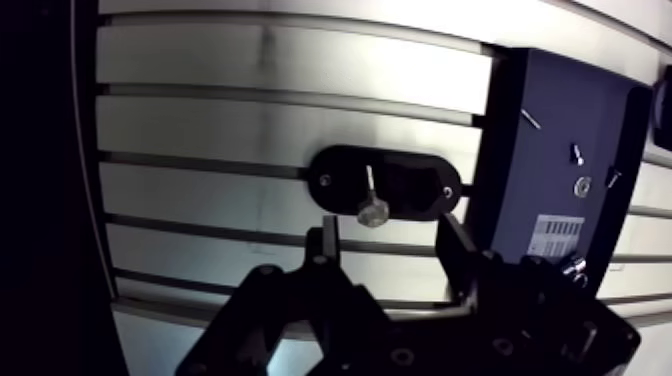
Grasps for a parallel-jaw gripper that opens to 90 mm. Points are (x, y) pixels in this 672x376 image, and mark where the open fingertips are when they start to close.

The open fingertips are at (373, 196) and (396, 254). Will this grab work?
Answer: No

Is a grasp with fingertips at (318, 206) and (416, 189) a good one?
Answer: Yes

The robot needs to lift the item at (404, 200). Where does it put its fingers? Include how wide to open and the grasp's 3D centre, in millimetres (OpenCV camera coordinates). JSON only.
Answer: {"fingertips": [[376, 243], [393, 146]], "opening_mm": 64, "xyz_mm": [39, 3, 235]}

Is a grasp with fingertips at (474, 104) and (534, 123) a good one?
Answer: Yes

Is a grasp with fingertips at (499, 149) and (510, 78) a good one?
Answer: No

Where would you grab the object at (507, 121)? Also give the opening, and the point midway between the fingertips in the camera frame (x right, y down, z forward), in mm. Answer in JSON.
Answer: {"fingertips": [[484, 128], [519, 141]], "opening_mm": 29, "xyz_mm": [119, -38, 232]}

